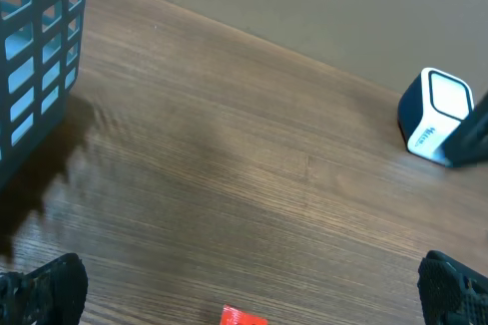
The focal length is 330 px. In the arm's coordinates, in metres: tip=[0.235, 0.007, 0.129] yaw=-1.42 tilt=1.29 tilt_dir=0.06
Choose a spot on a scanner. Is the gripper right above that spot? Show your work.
Scanner: pixel (437, 116)
Going straight down, the gripper lands: below the image
Gap right in the image ≈ 0.291 m
Gap up in the image ≈ 0.315 m
Image right, in the arm's axes = (cos(yaw), sin(yaw)) = (cos(-1.42), sin(-1.42)) = (0.150, -0.989)
Image up, in the arm's axes = (-sin(yaw), cos(yaw)) = (0.989, 0.150)
Move = gap right × image right + gap up × image up = 0.291 × (0.150, -0.989) + 0.315 × (0.989, 0.150) = (0.355, -0.241) m
Goal = tip + move = (0.235, 0.007) + (0.355, -0.241) = (0.590, -0.234) m
Length of the move = √(0.355² + (-0.241)²) = 0.429 m
Lined up (within 0.02 m)? 0.429 ≥ 0.02, so no
